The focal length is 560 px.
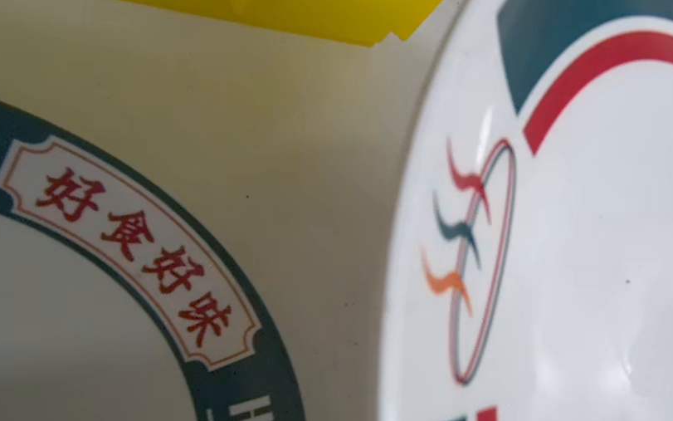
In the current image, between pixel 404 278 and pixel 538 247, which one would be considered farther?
pixel 538 247

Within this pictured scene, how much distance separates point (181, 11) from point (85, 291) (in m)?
0.125

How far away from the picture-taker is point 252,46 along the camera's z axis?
0.906 feet

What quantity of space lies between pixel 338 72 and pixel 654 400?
23.2 cm

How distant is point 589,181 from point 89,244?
0.142 meters

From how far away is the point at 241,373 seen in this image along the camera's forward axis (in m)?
0.180

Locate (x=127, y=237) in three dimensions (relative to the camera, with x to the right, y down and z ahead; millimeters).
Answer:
(-56, 8, 188)

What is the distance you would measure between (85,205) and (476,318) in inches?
5.55

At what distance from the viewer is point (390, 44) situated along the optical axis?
341mm

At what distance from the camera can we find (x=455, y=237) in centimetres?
7.0

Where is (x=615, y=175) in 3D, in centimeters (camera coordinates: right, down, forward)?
(5.5, -0.7, 10.3)

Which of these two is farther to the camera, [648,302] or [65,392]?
[65,392]

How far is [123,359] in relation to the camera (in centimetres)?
17.6

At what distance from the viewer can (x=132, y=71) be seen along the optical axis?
0.776ft

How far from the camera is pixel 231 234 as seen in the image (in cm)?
22.0

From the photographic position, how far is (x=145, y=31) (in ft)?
0.818

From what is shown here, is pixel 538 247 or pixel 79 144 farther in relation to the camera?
pixel 79 144

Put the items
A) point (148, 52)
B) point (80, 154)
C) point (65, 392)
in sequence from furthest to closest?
point (148, 52) → point (80, 154) → point (65, 392)

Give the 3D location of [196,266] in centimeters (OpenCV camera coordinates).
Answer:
(-3.9, 1.7, 18.9)

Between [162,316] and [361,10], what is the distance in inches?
6.85

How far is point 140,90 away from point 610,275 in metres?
0.183

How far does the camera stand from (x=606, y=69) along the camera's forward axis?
0.324ft

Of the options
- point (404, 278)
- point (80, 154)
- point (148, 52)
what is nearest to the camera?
point (404, 278)
